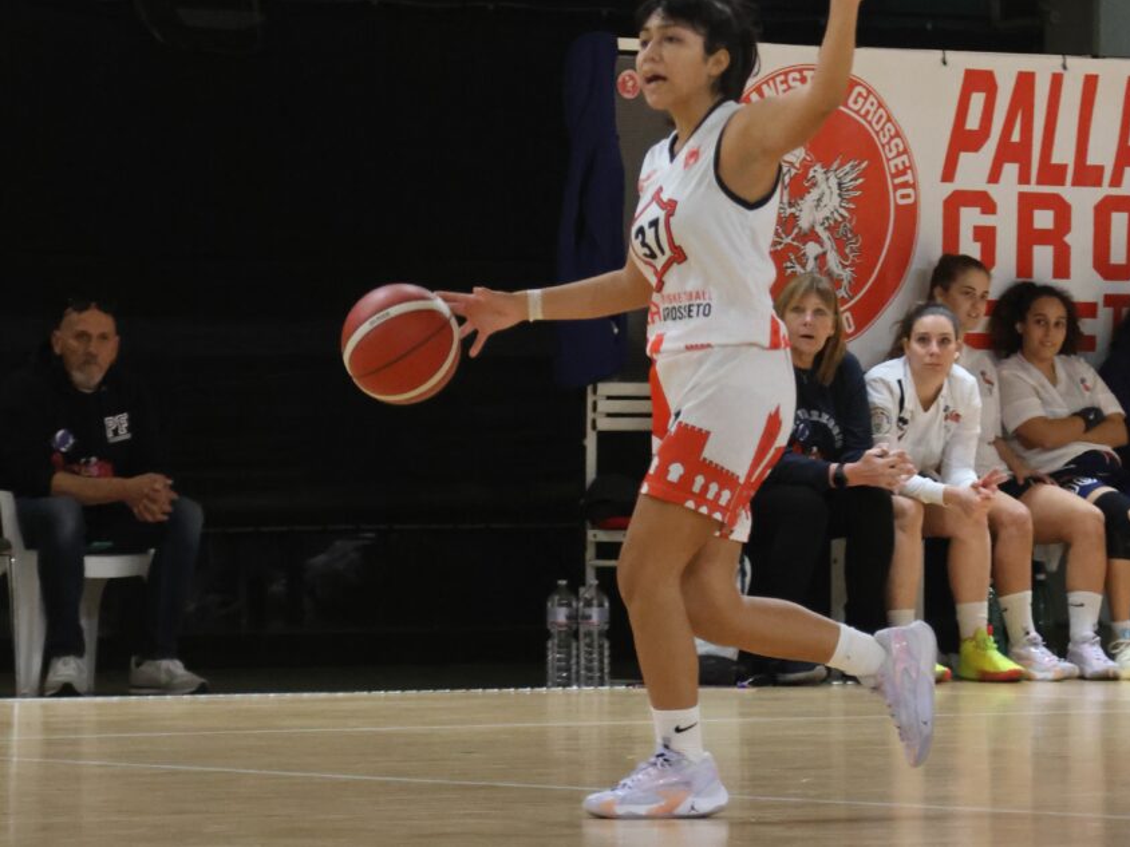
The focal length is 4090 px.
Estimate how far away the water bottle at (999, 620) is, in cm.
1512.4
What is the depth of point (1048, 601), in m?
15.729
